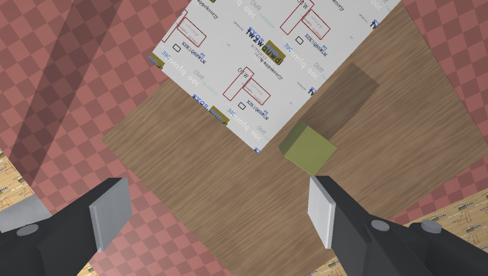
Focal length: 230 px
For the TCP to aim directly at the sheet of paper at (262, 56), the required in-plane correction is 1.6 inches to the right and 3.4 inches up.
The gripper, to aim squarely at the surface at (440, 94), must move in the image up.
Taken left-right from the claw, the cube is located 3.8 inches to the right.
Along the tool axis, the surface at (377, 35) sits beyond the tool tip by 9.5 inches.
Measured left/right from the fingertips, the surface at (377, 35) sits 7.9 inches to the right.
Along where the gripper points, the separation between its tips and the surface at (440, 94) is 9.4 inches.
